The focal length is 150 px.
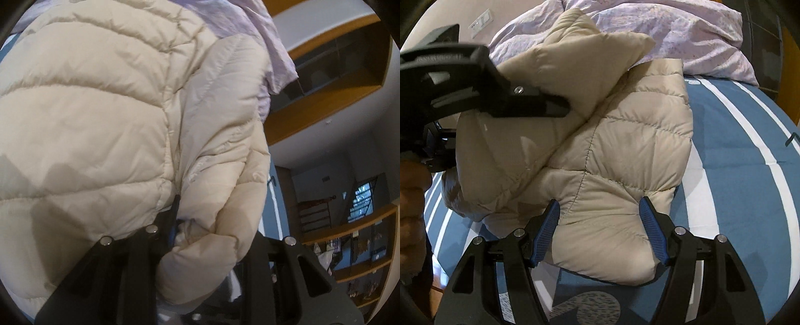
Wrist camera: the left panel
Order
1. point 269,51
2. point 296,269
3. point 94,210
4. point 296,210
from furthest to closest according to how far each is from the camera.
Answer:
point 296,210, point 269,51, point 94,210, point 296,269

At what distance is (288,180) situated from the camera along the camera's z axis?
11.439 ft

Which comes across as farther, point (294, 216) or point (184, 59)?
point (294, 216)

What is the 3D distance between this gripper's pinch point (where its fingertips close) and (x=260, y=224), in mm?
249

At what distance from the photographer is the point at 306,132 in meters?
1.322

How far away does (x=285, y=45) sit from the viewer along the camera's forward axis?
0.425 meters

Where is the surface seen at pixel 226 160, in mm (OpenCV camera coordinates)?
(15, -2, 86)

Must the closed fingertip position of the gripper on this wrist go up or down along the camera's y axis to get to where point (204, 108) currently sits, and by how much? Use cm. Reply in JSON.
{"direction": "up", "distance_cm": 7.2}

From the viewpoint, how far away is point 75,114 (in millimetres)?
67

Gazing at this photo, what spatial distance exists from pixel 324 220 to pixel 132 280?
4.209 m

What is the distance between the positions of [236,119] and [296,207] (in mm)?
4226

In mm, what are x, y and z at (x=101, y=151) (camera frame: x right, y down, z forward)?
(-57, -7, 78)

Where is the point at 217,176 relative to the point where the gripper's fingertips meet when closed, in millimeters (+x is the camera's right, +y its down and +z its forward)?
(10, -28, -49)

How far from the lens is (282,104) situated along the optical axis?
1378 millimetres

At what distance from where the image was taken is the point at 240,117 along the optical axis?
0.288 feet

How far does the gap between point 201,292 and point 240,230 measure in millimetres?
36

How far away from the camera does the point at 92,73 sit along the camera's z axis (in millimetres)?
72

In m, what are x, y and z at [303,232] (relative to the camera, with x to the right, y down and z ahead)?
(2.710, 1.789, 3.008)

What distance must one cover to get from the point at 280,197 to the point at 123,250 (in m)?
0.503

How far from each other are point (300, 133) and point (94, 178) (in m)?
1.702

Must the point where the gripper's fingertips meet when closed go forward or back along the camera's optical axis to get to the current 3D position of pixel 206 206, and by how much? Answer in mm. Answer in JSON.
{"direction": "back", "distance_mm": 57}

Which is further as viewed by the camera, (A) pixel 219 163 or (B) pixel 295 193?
(B) pixel 295 193

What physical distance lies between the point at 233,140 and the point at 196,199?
4.0cm

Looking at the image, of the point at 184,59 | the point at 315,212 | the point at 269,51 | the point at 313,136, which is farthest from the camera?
the point at 315,212

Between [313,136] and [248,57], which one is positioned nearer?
[248,57]

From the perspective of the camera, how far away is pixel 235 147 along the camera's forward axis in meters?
0.088

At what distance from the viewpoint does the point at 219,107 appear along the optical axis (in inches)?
3.56
